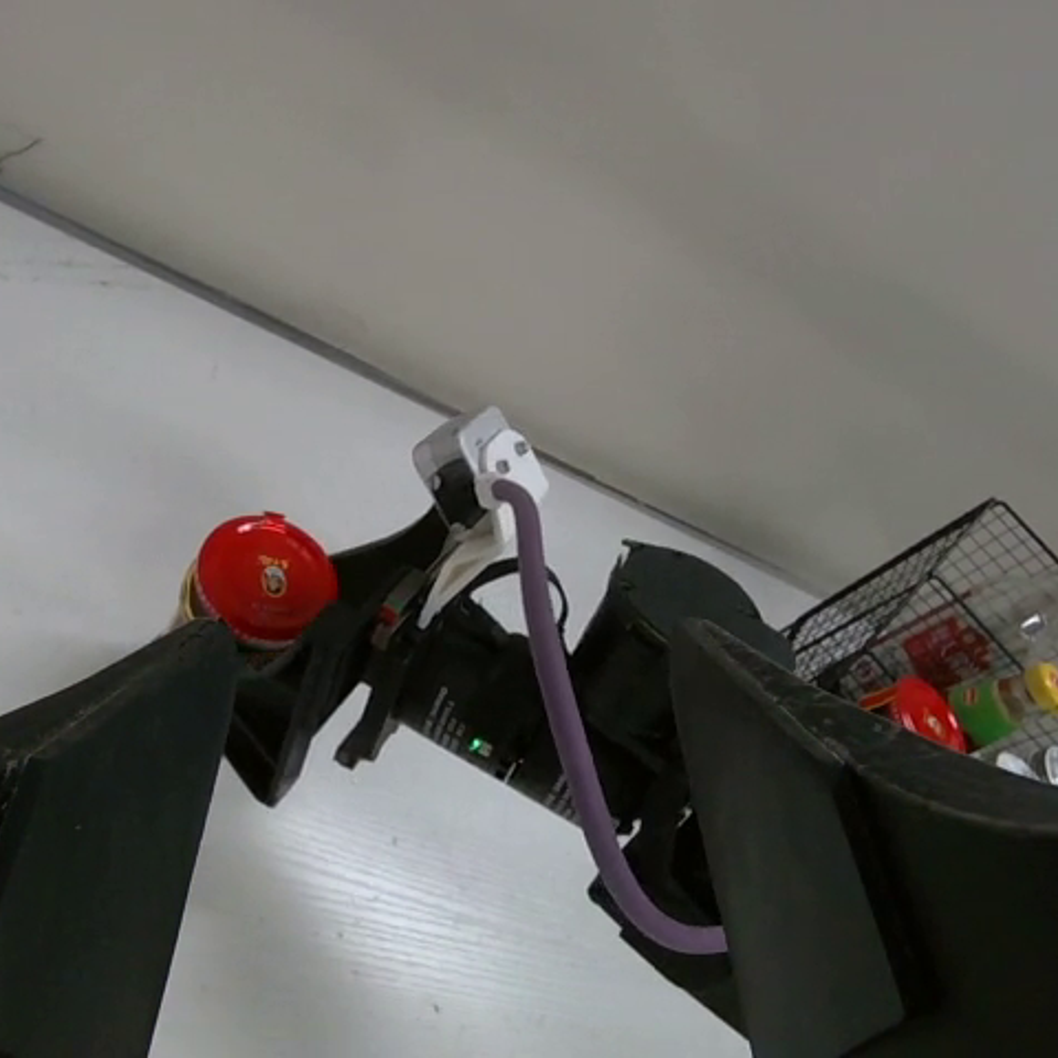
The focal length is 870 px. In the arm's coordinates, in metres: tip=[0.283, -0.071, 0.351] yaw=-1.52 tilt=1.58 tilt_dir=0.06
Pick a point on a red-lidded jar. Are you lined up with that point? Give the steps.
Red-lidded jar: at (261, 574)
Where the gripper would land, going straight down: (80, 1005)
Gap right in the picture: about 0.010 m
Gap up in the picture: about 0.153 m
Picture right, in the arm's axes = (cos(yaw), sin(yaw)) = (cos(-1.52), sin(-1.52)) = (0.051, -0.999)
Picture up, in the arm's axes = (-sin(yaw), cos(yaw)) = (0.999, 0.051)
Move = gap right * picture right + gap up * picture up = 0.010 * (0.051, -0.999) + 0.153 * (0.999, 0.051) = (0.153, -0.002) m
Target = tip + move = (0.283, -0.071) + (0.153, -0.002) = (0.436, -0.073) m
Length of the move = sqrt(0.153^2 + (-0.002)^2) = 0.153 m
Lined up (within 0.02 m)? 0.153 >= 0.02, so no
